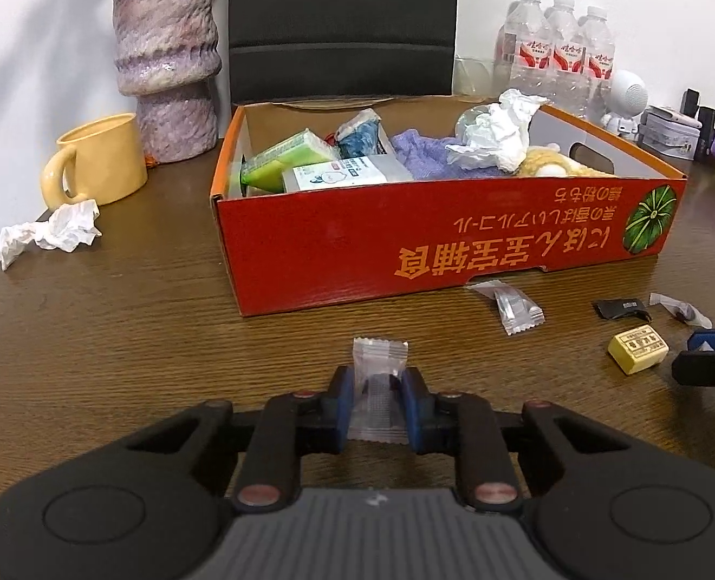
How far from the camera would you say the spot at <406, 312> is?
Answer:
21.9 cm
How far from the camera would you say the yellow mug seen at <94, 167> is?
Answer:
32.6 cm
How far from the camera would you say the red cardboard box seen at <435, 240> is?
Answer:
20.8 cm
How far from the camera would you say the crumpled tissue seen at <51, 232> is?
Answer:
28.0 cm
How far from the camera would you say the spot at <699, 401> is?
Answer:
15.2 cm
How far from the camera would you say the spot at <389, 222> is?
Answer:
19.5 cm
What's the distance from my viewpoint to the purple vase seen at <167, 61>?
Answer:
35.6 cm
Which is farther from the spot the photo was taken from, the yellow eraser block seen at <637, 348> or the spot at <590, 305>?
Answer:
The spot at <590, 305>
